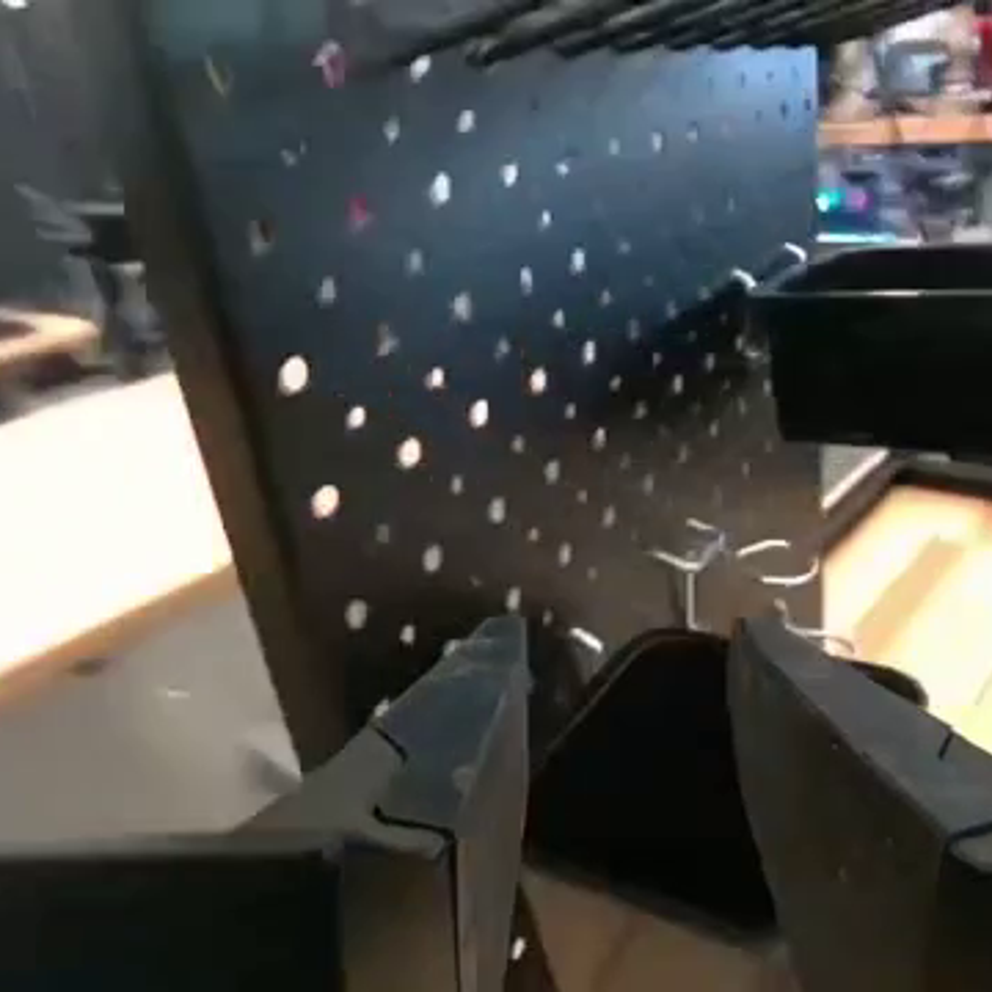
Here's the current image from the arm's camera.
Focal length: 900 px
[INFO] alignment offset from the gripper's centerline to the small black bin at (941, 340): right by 11 cm and up by 1 cm
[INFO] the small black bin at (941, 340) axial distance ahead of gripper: 19 cm
